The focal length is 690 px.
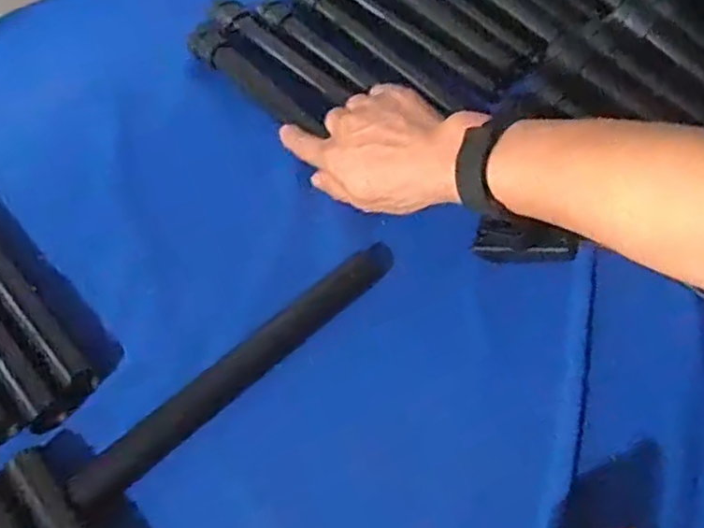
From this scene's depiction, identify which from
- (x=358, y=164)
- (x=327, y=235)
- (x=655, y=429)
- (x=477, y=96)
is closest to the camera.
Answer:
(x=655, y=429)

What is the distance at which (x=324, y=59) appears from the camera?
2.027ft

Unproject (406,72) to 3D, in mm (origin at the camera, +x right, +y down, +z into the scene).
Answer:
(52, -176, 611)

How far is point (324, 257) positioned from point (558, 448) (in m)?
0.212

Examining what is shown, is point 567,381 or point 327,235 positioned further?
point 327,235

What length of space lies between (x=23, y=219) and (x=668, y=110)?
50.8 cm

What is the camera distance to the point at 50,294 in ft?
1.701

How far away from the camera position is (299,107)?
0.593m

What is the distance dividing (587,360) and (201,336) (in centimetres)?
26.4

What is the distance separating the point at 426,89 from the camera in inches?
23.68

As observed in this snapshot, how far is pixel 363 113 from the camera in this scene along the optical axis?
1.642 ft

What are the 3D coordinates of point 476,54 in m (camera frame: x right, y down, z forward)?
(0.115, -0.191, 0.598)

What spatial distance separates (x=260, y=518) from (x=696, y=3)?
528 millimetres

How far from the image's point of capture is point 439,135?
44.8cm

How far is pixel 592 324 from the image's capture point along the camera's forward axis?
45.2cm

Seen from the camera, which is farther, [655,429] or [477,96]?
[477,96]

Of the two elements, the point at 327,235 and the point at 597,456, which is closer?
the point at 597,456

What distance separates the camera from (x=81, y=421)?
0.465 meters

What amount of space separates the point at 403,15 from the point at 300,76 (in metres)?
0.122

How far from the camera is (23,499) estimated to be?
437mm

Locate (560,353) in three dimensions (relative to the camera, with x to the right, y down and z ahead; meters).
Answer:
(0.141, 0.059, 0.447)

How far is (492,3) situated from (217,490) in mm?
458

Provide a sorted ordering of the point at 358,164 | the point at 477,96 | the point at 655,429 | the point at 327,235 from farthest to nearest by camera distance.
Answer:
the point at 477,96 > the point at 327,235 > the point at 358,164 > the point at 655,429
